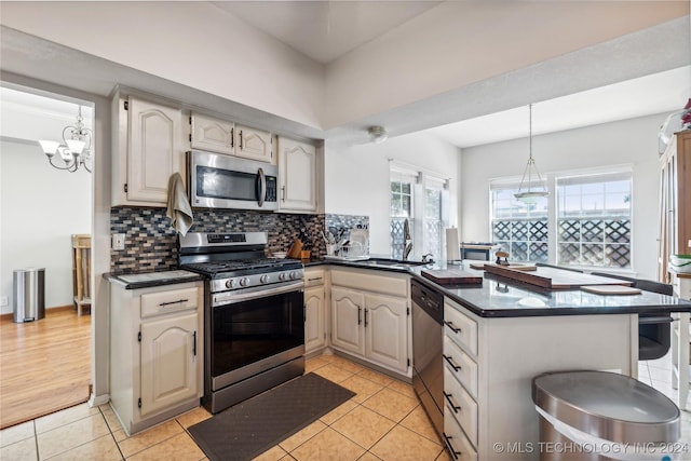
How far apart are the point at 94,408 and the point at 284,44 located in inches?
120

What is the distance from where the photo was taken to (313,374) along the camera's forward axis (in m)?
2.53

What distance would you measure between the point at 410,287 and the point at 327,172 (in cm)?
163

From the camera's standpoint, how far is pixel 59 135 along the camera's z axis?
4.07 metres

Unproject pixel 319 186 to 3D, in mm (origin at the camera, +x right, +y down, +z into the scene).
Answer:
(-285, -476, 3295)

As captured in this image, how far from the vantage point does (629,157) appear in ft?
13.6

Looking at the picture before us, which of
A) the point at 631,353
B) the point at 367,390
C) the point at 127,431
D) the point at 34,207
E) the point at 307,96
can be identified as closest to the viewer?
the point at 631,353

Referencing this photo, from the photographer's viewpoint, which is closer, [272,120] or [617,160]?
[272,120]

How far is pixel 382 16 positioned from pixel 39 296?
17.0 feet

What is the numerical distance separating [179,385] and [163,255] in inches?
38.5

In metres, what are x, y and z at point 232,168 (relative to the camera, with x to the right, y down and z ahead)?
(-0.92, -0.50, 2.48)

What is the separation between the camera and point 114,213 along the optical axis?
86.1 inches

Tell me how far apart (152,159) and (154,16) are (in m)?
0.86

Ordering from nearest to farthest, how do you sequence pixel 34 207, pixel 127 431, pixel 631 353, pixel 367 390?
1. pixel 631 353
2. pixel 127 431
3. pixel 367 390
4. pixel 34 207

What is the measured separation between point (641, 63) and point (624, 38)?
15.2 inches

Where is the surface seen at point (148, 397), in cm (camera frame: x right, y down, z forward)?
(-118, 100, 183)

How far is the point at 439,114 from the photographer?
8.41 ft

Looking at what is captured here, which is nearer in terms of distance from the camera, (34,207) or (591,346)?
(591,346)

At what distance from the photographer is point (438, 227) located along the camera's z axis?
5.23 m

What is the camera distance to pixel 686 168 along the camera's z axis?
235 centimetres

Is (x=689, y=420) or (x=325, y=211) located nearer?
(x=689, y=420)

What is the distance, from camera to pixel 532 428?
1.22 meters

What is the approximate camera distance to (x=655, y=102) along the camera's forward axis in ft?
11.7
